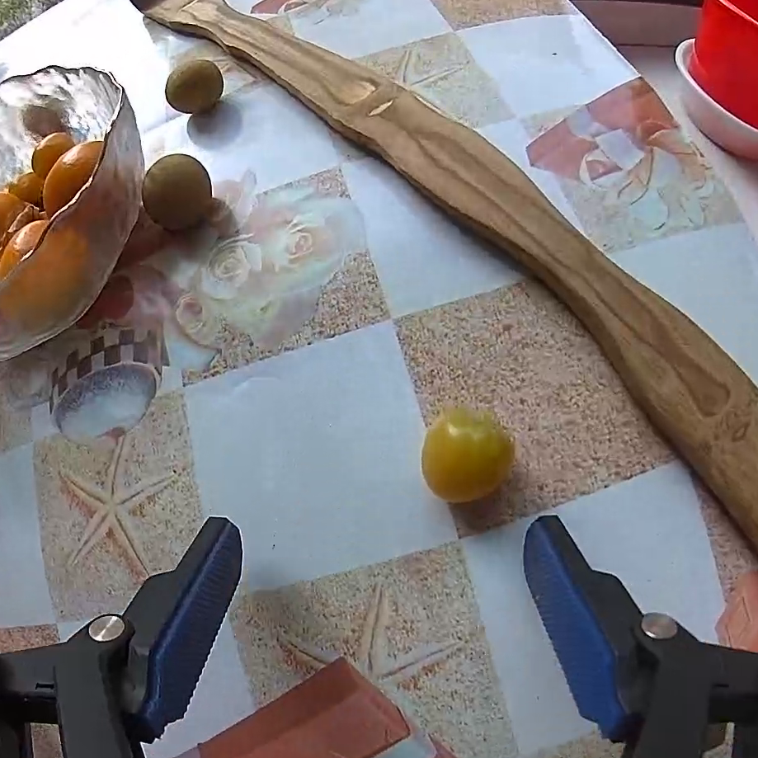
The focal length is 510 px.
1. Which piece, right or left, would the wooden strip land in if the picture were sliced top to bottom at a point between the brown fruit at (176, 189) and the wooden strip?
right
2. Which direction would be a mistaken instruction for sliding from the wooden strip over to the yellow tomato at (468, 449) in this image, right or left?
right
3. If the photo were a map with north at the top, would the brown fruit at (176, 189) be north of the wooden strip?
yes
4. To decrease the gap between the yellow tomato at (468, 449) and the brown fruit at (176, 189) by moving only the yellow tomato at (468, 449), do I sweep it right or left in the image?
left
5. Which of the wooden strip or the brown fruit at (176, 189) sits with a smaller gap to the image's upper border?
the brown fruit
